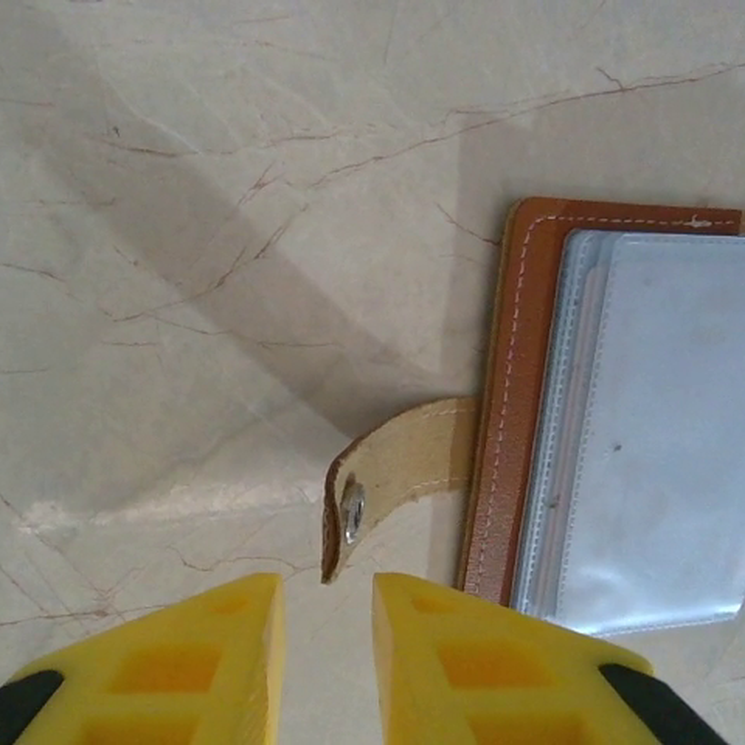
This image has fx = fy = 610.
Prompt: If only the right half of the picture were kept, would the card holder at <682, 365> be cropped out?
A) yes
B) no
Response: B

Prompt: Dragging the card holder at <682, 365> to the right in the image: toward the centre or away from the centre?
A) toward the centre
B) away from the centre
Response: B

